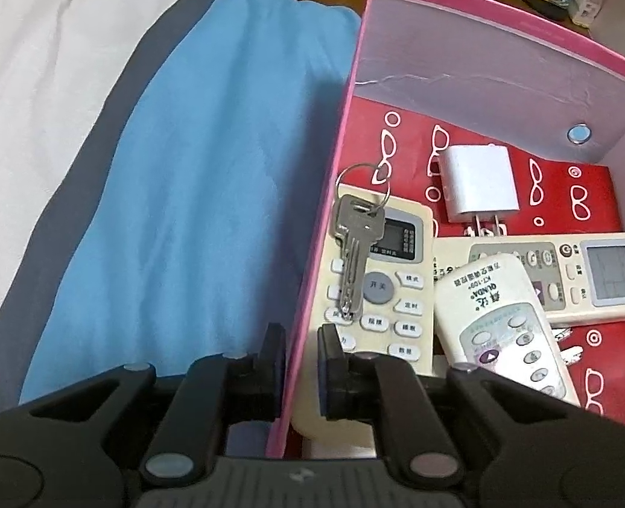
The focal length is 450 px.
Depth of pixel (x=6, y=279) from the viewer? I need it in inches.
approximately 8.0in
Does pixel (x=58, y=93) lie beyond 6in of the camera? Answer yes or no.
yes
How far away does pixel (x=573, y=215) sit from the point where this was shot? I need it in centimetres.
approximately 26.0cm
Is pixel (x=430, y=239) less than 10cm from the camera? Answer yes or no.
no
